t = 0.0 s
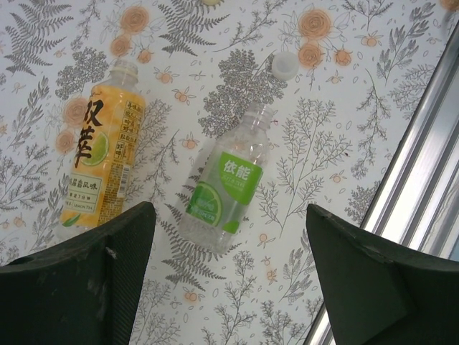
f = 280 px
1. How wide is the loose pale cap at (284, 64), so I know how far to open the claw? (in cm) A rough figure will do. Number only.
3
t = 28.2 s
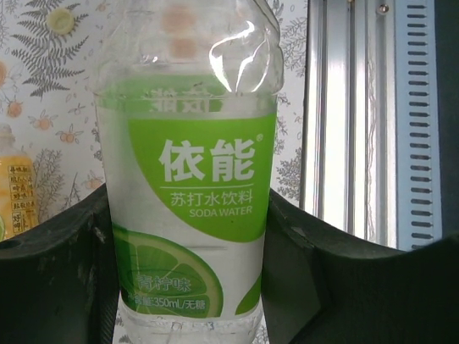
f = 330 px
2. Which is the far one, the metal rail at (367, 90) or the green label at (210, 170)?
metal rail
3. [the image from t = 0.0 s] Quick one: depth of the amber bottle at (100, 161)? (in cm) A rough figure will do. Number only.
30
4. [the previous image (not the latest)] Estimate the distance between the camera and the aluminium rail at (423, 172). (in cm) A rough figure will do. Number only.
31
